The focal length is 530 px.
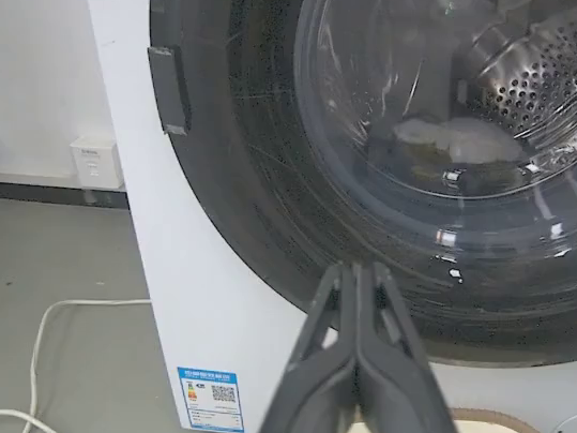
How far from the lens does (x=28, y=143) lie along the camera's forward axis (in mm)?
1200

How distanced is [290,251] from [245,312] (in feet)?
0.404

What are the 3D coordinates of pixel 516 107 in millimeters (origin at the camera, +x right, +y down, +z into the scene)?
(186, -89, 414)

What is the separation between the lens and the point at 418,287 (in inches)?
17.26

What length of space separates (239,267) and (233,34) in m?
0.218

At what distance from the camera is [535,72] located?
39.5 cm

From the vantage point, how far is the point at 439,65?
41.3 centimetres

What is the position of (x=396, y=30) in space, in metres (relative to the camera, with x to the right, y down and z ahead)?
(0.083, -0.143, 0.405)

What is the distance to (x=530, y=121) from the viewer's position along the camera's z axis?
16.37 inches

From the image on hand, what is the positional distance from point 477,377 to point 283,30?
1.269 ft

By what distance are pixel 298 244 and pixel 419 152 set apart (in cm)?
13.2

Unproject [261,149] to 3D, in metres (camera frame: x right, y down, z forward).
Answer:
(-0.020, -0.051, 0.420)

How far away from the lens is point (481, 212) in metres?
0.452

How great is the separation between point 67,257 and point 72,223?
0.132 m

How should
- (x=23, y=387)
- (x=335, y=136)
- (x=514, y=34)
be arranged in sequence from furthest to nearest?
(x=23, y=387) > (x=335, y=136) > (x=514, y=34)

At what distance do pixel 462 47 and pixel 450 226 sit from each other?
0.508 feet

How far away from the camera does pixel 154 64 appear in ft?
1.271

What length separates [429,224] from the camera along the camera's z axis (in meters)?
0.470

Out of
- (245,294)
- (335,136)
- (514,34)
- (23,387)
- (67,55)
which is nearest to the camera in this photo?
(514,34)

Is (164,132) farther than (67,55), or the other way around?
(67,55)

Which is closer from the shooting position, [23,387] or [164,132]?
[164,132]

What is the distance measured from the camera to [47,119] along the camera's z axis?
1.158 meters

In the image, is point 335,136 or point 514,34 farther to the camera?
point 335,136
